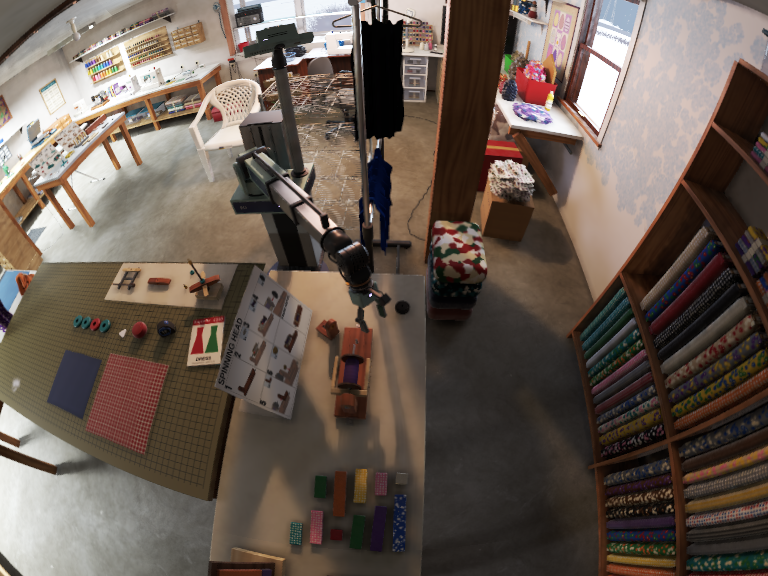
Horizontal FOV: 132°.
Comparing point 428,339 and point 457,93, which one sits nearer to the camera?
point 457,93

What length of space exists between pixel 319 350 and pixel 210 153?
3.673 metres

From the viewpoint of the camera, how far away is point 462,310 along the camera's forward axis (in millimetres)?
2077

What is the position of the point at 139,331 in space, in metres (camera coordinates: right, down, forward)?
(-1.003, 0.178, 1.110)

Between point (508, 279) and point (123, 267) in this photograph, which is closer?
point (123, 267)

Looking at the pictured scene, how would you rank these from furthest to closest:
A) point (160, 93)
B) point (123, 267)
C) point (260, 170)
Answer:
point (160, 93), point (123, 267), point (260, 170)

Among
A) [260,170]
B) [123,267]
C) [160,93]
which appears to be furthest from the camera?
[160,93]

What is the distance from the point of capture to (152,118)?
13.454 feet

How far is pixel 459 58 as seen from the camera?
1253 millimetres

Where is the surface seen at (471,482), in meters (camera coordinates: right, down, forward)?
(0.477, 1.059, 1.568)

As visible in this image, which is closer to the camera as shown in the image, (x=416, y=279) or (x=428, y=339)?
(x=416, y=279)

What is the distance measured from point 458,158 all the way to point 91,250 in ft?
12.376

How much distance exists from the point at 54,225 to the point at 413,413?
17.528 feet

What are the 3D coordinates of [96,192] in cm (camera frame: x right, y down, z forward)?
(-407.8, -135.4, 337.0)

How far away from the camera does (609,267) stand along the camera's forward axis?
6.668ft

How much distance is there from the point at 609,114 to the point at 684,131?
80.7 centimetres

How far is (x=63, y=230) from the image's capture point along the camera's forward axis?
9.664 ft

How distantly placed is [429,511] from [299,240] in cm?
169.9

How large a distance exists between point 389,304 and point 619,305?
1303 millimetres

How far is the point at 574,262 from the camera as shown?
247.3 cm

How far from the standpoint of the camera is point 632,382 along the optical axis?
54.06 inches

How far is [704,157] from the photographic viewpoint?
0.842 meters

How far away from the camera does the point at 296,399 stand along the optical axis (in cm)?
104.0
